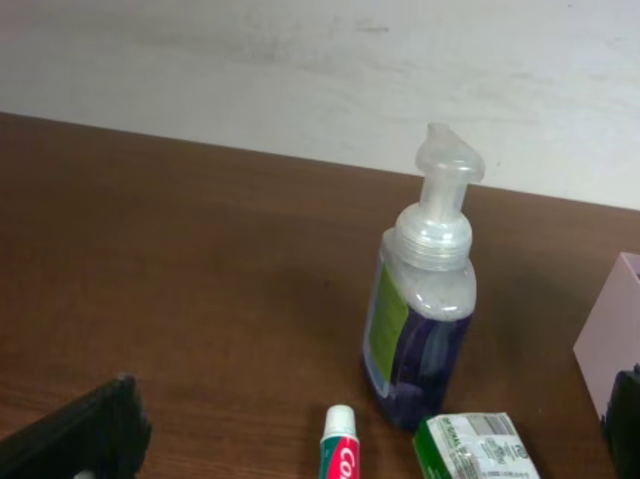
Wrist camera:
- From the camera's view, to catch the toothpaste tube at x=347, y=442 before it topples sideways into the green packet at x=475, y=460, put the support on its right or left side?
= right
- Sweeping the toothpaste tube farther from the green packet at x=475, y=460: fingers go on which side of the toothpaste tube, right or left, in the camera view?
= right
